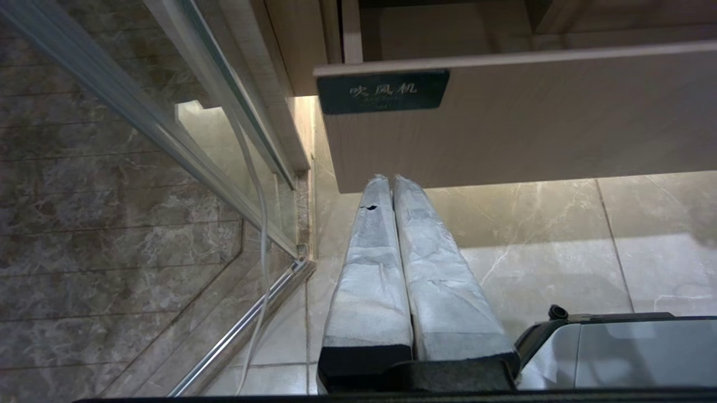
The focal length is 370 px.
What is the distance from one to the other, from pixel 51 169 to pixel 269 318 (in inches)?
21.89

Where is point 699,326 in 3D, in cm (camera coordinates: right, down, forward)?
(39.2, 13.5, 41.3)

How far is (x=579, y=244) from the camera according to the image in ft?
2.250

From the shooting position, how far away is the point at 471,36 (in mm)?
515

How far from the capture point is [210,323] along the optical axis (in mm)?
632

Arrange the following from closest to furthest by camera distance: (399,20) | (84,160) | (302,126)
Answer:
1. (399,20)
2. (302,126)
3. (84,160)

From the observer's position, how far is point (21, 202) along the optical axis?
71.7 centimetres

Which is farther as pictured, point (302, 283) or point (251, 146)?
point (302, 283)

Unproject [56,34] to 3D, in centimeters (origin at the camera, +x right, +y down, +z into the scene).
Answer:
(-12.5, -7.2, 14.7)

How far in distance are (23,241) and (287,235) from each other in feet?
1.792

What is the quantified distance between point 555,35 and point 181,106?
1.644 feet

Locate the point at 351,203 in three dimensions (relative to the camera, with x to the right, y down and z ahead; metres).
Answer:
(-0.016, -0.011, 0.724)

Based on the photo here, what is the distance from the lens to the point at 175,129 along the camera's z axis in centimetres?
24.1

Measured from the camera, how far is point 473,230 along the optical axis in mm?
701

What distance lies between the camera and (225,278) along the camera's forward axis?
0.659m

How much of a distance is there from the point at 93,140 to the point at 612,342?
96.7 centimetres

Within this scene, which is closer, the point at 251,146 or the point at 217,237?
the point at 251,146

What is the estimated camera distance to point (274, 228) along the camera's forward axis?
1.635ft

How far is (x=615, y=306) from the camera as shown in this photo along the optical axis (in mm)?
651

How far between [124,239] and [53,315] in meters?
0.172

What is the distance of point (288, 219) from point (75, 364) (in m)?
0.442

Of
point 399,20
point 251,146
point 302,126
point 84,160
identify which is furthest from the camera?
point 84,160

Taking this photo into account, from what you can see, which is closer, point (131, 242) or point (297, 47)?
point (297, 47)
